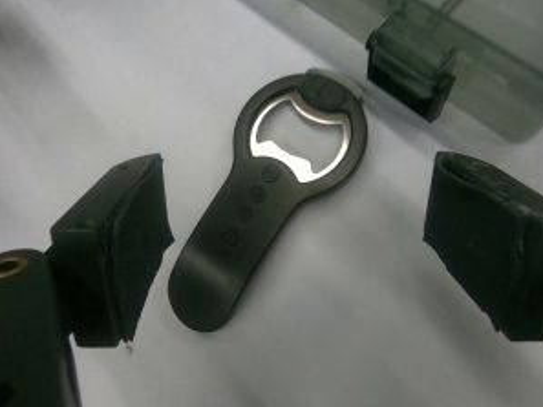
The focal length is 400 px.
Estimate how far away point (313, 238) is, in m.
0.135
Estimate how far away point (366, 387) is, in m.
0.121
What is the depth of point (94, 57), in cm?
18.0
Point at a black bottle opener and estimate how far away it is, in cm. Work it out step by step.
Pixel: (273, 183)
Edge pixels: (168, 293), (342, 86)
Size in the image = sqrt((342 - 168)^2 + (293 - 86)^2) = 270 px
Physical size: about 9.3 cm
Depth = focal length * physical size / size in the image = 400 * 9.3 / 270 = 13.8 cm
